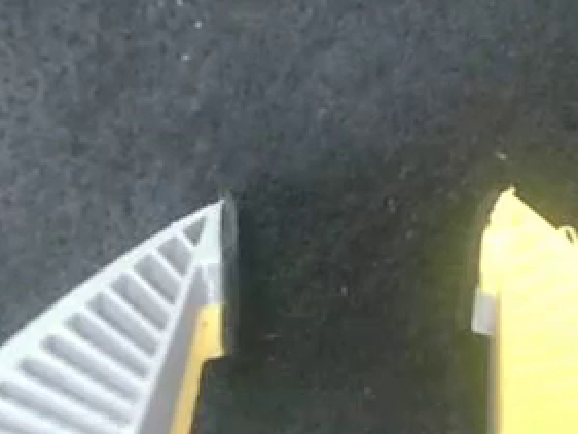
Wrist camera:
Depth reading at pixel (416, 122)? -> ~12 cm.
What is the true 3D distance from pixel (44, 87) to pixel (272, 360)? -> ~5 cm.
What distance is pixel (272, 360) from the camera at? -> ~13 cm.
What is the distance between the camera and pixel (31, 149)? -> ~12 cm.
